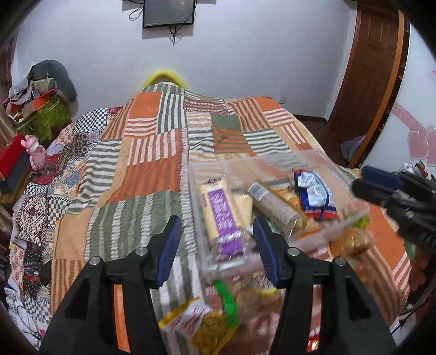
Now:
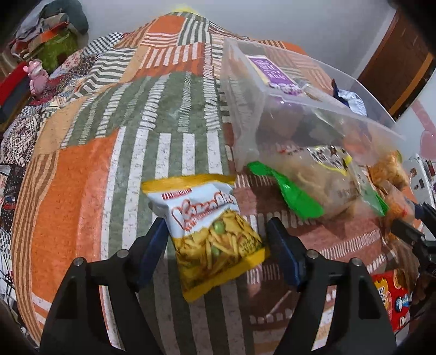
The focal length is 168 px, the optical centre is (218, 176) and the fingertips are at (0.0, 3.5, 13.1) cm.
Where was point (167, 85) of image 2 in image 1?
[152, 215]
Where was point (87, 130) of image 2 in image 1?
[102, 250]
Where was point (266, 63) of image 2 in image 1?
[221, 199]
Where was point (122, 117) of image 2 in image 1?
[126, 246]
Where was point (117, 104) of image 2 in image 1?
[119, 229]
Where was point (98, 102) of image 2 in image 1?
[103, 224]
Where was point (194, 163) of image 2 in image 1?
[183, 289]
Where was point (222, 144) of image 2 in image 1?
[198, 265]
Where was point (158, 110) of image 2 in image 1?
[151, 241]
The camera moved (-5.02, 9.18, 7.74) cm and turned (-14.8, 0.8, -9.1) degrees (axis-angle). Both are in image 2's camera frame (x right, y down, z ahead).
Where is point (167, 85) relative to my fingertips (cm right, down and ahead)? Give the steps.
Same point in image 1: (152, 215)
Lens distortion: too large to triangulate
Estimated depth ≈ 18.3 cm
Right of the camera ≈ -6.5 cm
Down from the camera ≈ -11.5 cm
Offset = (right, down, depth) − fingertips = (-6.5, -11.5, 18.3) − (0.0, 3.5, 13.1) = (-6.5, -15.0, 5.2) cm
Would the fingertips close on that exact spot? no
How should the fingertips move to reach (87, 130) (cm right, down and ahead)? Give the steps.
Same point in image 1: (102, 250)
Lens distortion: too large to triangulate
Estimated depth ≈ 15.5 cm
Right of the camera ≈ -16.2 cm
Down from the camera ≈ -5.7 cm
Offset = (right, down, depth) − fingertips = (-16.2, -5.7, 15.5) − (0.0, 3.5, 13.1) = (-16.2, -9.2, 2.4) cm
Would the fingertips close on that exact spot? no
